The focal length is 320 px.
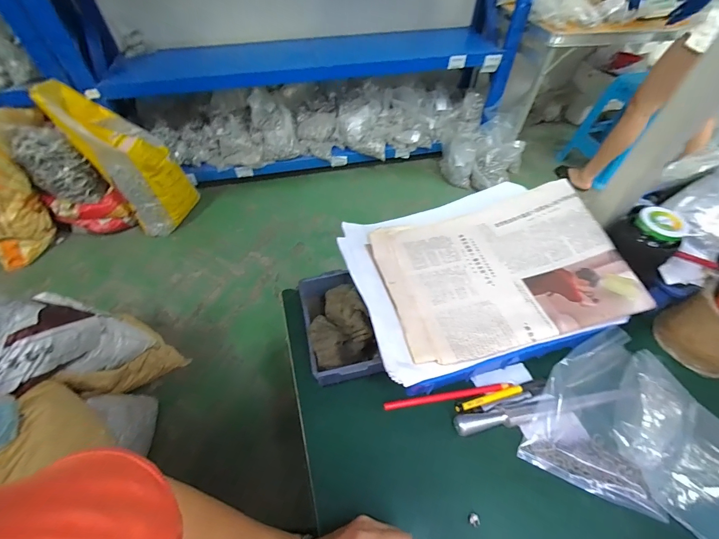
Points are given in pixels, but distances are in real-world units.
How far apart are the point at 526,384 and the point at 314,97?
177.8 cm

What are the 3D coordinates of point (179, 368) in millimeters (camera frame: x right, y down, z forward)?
(-695, 385, 1257)

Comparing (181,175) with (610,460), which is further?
(181,175)

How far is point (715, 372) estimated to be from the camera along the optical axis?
42.8 centimetres

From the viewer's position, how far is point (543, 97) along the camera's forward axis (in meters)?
2.185

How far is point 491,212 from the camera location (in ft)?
1.532

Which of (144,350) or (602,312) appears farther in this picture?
(144,350)

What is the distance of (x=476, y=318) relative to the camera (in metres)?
0.377

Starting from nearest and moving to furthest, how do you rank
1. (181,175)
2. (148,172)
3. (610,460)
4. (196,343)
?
(610,460)
(196,343)
(148,172)
(181,175)

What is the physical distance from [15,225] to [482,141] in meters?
2.655

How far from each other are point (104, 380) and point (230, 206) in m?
1.003

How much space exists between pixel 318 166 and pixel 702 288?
5.695 ft

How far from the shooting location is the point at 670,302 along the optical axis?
0.464 m

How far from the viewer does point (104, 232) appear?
1794mm

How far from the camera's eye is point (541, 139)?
2.267 m

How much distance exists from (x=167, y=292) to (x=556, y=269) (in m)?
1.670

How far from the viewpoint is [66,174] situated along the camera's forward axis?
153.0 centimetres

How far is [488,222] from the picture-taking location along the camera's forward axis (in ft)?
1.501

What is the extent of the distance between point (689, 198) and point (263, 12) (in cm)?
195.6

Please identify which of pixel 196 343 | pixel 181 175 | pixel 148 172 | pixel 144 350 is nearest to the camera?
pixel 144 350

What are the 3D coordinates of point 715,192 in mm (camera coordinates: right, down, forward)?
(493, -106, 450)

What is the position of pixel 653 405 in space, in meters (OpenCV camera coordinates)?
(0.336, 0.156, 0.371)

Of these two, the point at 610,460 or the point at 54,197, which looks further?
the point at 54,197
